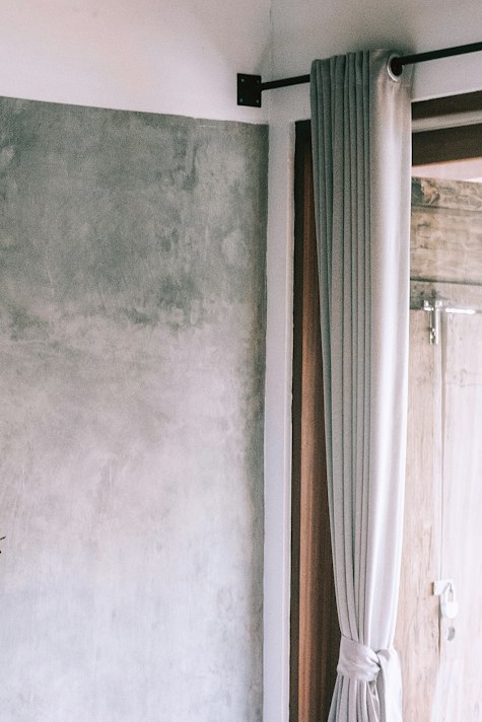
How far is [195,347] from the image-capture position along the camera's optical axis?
4.17 metres

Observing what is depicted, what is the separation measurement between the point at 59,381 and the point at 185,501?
55cm

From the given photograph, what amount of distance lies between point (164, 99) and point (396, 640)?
1710mm

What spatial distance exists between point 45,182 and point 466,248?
118cm

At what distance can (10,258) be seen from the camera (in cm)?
381

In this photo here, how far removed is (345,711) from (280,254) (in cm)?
137

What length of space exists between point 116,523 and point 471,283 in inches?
47.6

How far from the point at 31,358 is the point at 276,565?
1020 millimetres

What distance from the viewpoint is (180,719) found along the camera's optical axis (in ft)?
13.4

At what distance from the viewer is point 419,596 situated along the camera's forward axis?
154 inches

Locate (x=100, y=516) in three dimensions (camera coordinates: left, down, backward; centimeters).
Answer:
(40, 44, -397)

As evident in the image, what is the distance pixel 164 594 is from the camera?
4.08 m

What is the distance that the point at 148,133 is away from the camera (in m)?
4.08

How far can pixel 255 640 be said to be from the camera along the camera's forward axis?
4275 mm

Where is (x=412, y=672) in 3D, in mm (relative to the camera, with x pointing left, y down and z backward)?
(-481, 875, -3919)

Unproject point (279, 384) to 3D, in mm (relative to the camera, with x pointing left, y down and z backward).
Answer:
(-118, 73, -4271)

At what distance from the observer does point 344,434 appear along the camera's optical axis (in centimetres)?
390

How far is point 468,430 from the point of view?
12.5 ft
